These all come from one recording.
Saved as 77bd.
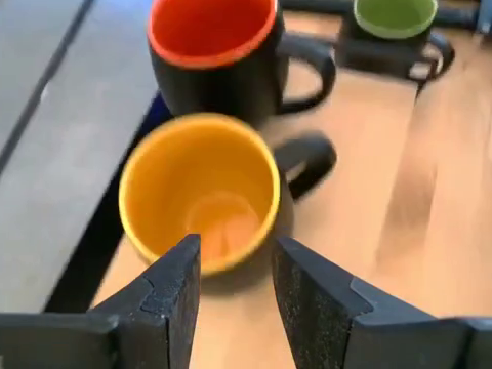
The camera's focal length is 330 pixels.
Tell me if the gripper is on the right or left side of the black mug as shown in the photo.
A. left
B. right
A
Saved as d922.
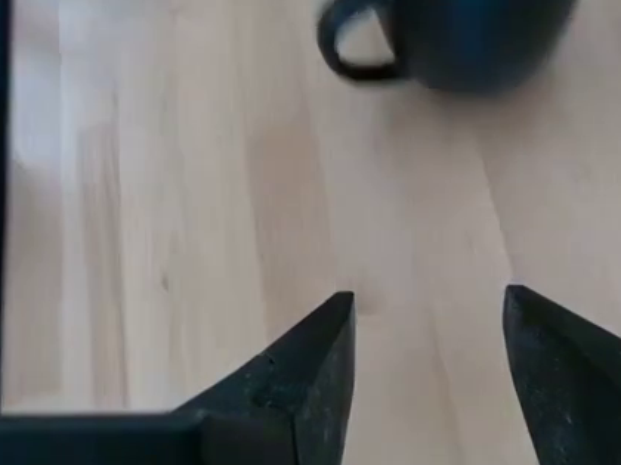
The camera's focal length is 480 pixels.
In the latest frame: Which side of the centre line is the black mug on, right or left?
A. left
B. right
B
